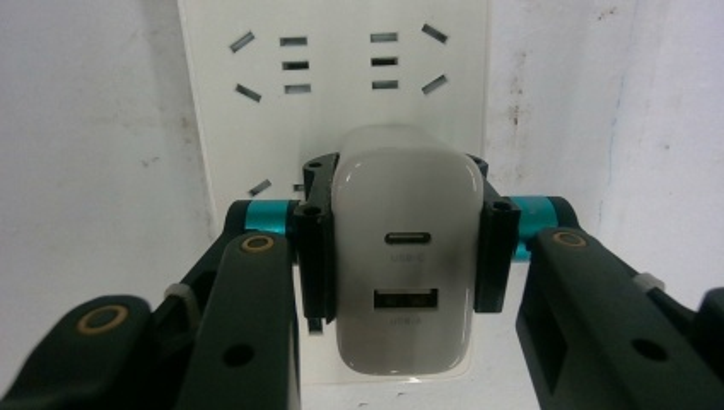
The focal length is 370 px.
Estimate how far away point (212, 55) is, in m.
0.102
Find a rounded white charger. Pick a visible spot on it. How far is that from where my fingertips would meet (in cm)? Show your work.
Where the fingertips would meet: at (390, 233), depth ≈ 11.2 cm
Rounded white charger: at (405, 263), depth ≈ 8.8 cm
Ahead = object depth - fingertip depth = 8.8 - 11.2 = -2.4 cm
Right of the fingertips ≈ 0.2 cm
Down from the fingertips ≈ 0.5 cm
Total distance = sqrt(ahead^2 + right^2 + down^2) = sqrt((-2.4)^2 + 0.2^2 + 0.5^2) = 2.5 cm
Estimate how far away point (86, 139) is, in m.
0.136
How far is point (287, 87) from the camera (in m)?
0.104
